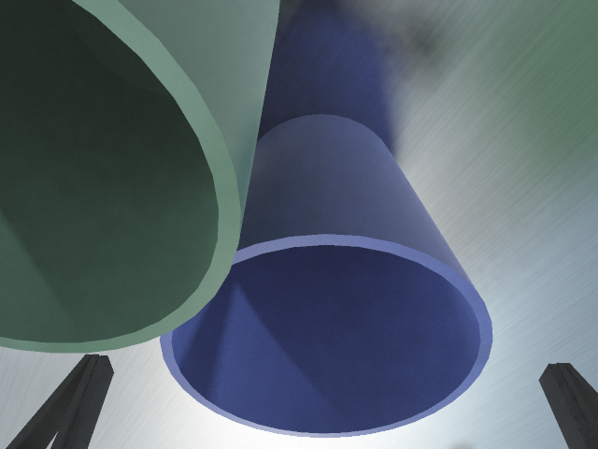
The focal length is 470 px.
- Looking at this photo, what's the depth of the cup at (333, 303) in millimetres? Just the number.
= 182
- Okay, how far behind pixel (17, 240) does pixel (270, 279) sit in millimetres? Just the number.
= 85
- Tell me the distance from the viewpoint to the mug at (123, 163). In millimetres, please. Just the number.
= 128
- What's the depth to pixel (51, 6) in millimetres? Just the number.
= 138
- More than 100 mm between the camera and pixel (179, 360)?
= Yes
